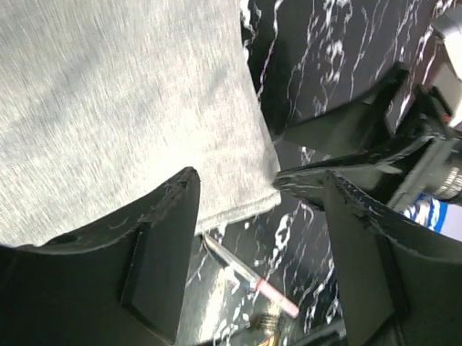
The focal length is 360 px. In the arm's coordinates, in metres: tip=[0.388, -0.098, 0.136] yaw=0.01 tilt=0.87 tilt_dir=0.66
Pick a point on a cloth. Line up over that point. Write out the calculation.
Cloth: pixel (113, 83)
Going straight down, the gripper lands at: (136, 106)
Offset right in the image: about -0.012 m
Offset up in the image: about 0.018 m
Image right, in the arm's axes = (cos(yaw), sin(yaw)) = (cos(0.01), sin(0.01)) = (1.000, 0.010)
Image up, in the arm's axes = (-sin(yaw), cos(yaw)) = (-0.010, 1.000)
Move = offset right * image right + offset up * image up = -0.012 * (1.000, 0.010) + 0.018 * (-0.010, 1.000) = (-0.012, 0.018) m
Target = tip + move = (0.388, -0.098) + (-0.012, 0.018) = (0.376, -0.080) m
Length of the move = sqrt((-0.012)^2 + 0.018^2) = 0.022 m
Lined up before moving (within 0.02 m)? 0.022 >= 0.02, so no
